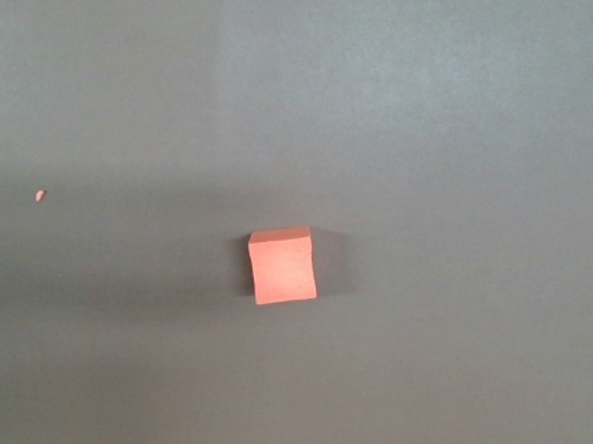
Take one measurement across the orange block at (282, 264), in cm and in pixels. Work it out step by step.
Actual size ~ 5.6 cm
Edge pixels: (253, 268), (311, 262)
Apparent size = sqrt((311 - 253)**2 + (268 - 262)**2) = 58 px
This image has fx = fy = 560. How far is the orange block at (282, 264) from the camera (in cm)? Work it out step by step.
Depth = focal length * actual size / apparent size = 560 * 5.6 / 58 = 54.1 cm
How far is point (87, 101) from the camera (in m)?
0.559
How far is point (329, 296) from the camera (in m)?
0.615
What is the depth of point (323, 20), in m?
0.533
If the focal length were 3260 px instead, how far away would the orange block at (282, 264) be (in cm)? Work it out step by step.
Depth = focal length * actual size / apparent size = 3260 * 5.6 / 58 = 314.8 cm
